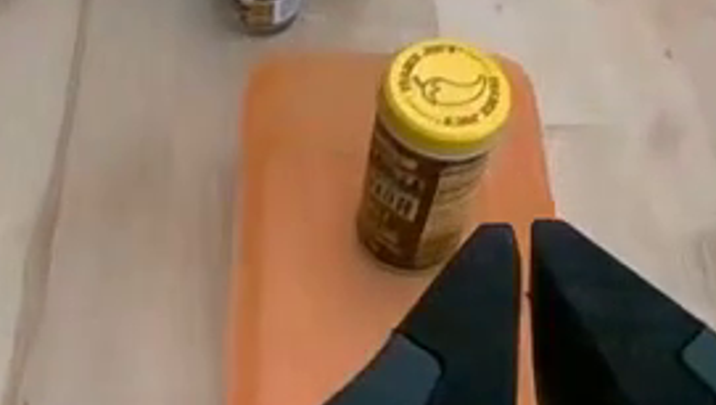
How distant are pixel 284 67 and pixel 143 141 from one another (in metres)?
0.08

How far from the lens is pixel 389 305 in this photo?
386 millimetres

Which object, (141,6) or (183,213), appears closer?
(183,213)

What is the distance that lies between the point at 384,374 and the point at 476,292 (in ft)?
0.06

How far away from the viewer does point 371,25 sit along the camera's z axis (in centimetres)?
46.8

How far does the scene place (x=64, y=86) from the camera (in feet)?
1.42

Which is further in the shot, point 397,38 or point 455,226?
point 397,38

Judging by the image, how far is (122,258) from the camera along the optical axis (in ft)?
1.28

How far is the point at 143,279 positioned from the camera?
0.39m

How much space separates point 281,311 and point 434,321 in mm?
309

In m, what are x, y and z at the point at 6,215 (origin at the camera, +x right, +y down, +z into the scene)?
(-0.154, 0.005, 0.395)

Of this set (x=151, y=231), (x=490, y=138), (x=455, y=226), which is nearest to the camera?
(x=490, y=138)

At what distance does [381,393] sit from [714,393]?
2.5 centimetres

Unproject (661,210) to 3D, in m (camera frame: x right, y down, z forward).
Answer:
(0.153, 0.004, 0.423)

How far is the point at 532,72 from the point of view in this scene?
461 millimetres

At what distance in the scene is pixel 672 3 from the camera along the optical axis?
49.6 cm

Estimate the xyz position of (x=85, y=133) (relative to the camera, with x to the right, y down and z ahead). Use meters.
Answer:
(-0.128, -0.034, 0.419)

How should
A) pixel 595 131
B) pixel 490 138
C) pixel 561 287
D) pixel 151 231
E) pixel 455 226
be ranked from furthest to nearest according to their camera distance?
pixel 595 131 > pixel 151 231 > pixel 455 226 > pixel 490 138 > pixel 561 287

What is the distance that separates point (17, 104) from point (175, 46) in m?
0.08

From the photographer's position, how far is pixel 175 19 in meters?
0.46

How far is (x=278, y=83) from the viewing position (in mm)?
397

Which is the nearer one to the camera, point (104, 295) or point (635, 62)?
point (104, 295)

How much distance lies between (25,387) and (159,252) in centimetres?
7.4
